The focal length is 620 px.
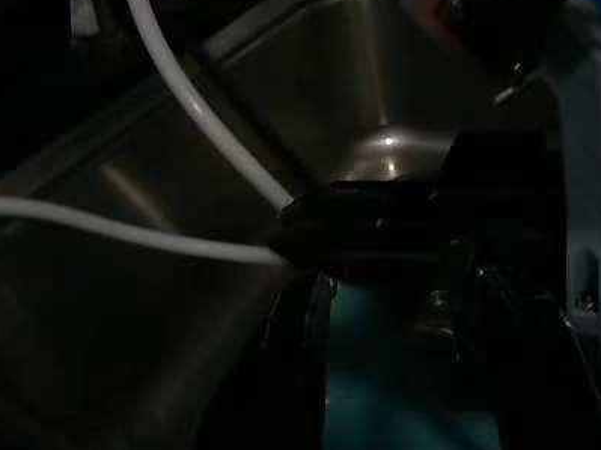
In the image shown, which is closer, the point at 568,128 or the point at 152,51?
the point at 568,128

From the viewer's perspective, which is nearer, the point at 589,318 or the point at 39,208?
the point at 589,318

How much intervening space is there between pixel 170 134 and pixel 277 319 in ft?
1.24

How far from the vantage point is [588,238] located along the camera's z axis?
0.15 m

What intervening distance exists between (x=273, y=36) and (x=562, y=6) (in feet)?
1.39

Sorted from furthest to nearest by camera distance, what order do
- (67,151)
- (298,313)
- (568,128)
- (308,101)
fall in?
(308,101) > (67,151) > (568,128) > (298,313)

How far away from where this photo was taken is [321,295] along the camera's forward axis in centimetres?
9.5

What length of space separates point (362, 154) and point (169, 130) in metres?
0.23

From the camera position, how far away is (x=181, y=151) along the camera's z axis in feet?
1.50

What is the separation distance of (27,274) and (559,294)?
308 millimetres

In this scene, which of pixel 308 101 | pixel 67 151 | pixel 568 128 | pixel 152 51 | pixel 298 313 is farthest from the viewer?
pixel 308 101

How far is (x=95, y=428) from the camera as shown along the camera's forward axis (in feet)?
1.34

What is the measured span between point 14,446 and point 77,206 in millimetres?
204

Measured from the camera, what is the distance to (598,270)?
0.14 meters

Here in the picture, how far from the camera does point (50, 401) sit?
37.0 centimetres

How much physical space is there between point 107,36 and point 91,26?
29mm

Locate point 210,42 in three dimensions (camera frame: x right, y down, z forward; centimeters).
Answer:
(-7.3, -14.9, 50.1)

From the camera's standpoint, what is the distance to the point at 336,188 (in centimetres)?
21.0

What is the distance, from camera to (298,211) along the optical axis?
211mm

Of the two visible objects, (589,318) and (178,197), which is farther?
(178,197)

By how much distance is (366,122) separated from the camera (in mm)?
610

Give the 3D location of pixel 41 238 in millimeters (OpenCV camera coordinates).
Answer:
(-149, 7, 372)

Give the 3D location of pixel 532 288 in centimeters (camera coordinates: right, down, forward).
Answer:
(3.6, 1.0, 9.1)
